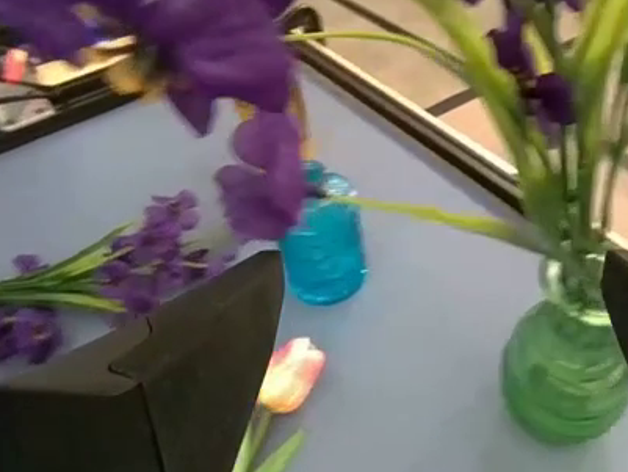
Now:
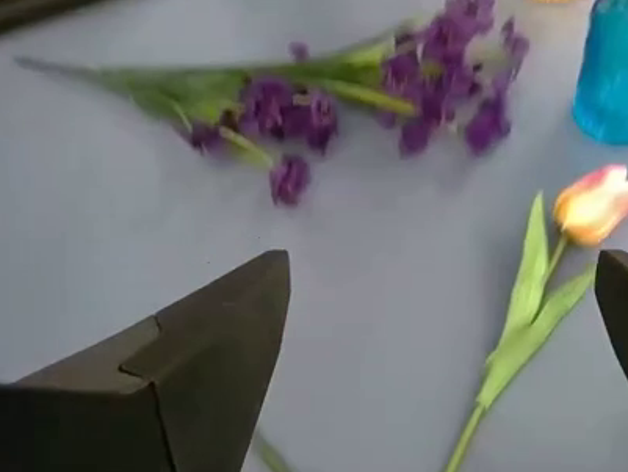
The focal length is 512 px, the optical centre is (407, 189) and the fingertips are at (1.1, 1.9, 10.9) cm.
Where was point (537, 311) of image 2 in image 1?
out of view
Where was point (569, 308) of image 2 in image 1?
out of view
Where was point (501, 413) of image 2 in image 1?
out of view
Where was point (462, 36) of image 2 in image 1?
[169, 236]
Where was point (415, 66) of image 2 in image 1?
[129, 268]
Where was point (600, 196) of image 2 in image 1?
[285, 370]
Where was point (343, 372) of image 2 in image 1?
out of view
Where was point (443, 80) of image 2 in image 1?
[158, 275]
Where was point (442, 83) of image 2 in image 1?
[157, 278]
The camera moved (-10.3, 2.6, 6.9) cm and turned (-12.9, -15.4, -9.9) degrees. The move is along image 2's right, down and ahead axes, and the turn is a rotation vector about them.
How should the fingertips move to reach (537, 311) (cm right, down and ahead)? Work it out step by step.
Same point in image 1: out of view, so can't triangulate
Estimated depth ≈ 27.3 cm
Right of the camera = (x − centre x) × depth ÷ focal length = (537 − 407) × 27.3 ÷ 512 = 6.9 cm
Down from the camera = (y − centre y) × depth ÷ focal length = (311 − 189) × 27.3 ÷ 512 = 6.5 cm
From the fingertips = (right, down, depth) − fingertips = (6.9, 6.5, 27.3) − (1.1, 1.9, 10.9) = (5.8, 4.6, 16.4) cm
Between the fingers? no
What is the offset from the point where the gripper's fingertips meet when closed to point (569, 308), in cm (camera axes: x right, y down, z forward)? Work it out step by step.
Same point in image 1: out of view, so can't triangulate
Estimated depth ≈ 27.6 cm
Right of the camera = (x − centre x) × depth ÷ focal length = (569 − 407) × 27.6 ÷ 512 = 8.7 cm
Down from the camera = (y − centre y) × depth ÷ focal length = (308 − 189) × 27.6 ÷ 512 = 6.4 cm
From the fingertips = (right, down, depth) − fingertips = (8.7, 6.4, 27.6) − (1.1, 1.9, 10.9) = (7.6, 4.5, 16.7) cm
Between the fingers? no
